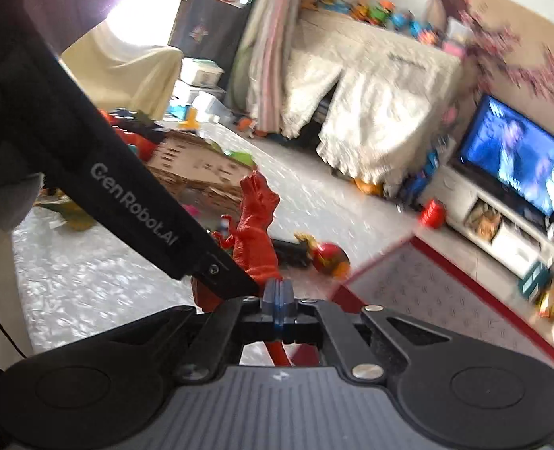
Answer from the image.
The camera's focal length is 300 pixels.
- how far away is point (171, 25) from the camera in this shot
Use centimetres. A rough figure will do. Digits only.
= 178
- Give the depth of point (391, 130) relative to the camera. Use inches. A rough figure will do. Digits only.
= 69
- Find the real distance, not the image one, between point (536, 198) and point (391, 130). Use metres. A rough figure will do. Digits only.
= 1.26
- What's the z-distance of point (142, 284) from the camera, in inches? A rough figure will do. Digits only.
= 11
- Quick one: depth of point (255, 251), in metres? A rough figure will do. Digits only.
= 0.18
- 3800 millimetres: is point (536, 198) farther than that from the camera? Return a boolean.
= false
